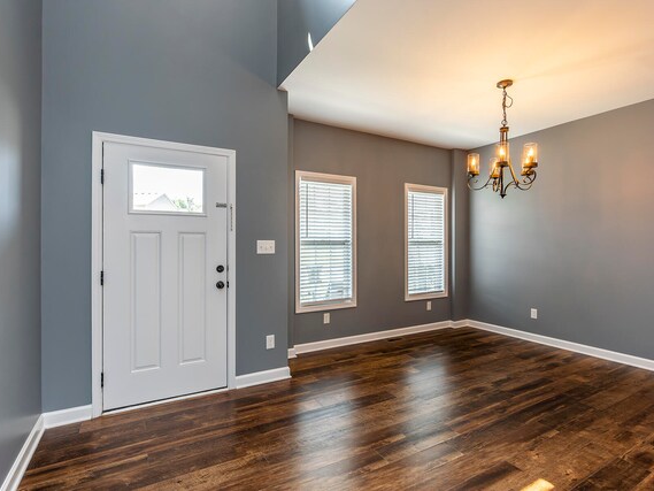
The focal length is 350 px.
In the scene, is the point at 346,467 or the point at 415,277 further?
the point at 415,277

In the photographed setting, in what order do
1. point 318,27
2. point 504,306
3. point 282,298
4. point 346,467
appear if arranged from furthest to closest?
1. point 504,306
2. point 282,298
3. point 318,27
4. point 346,467

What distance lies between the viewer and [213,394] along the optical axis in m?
3.02

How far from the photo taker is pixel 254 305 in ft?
10.7

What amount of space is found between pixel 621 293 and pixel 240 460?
4.09m

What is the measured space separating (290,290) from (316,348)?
80 centimetres

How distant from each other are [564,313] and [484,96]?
110 inches

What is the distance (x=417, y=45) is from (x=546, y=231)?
310cm

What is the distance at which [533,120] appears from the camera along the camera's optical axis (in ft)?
13.1

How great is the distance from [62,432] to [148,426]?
551mm

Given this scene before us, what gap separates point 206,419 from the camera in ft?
8.55

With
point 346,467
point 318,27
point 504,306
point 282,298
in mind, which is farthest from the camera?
point 504,306

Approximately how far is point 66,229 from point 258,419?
1.96m

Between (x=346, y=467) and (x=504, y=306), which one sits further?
(x=504, y=306)

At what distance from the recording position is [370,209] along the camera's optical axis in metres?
4.60

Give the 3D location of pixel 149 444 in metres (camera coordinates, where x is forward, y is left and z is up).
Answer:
(2.29, 1.14, -1.28)

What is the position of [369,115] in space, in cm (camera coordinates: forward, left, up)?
(395, -49, 149)

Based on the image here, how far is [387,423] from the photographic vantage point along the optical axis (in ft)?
8.06

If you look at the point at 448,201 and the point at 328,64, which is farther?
the point at 448,201

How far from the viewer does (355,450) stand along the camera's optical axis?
7.04 ft

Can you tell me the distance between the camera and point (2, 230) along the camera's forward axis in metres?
1.88

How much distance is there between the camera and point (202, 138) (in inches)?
119

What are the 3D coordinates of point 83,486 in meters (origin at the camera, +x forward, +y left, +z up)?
(1.91, 1.29, -1.28)
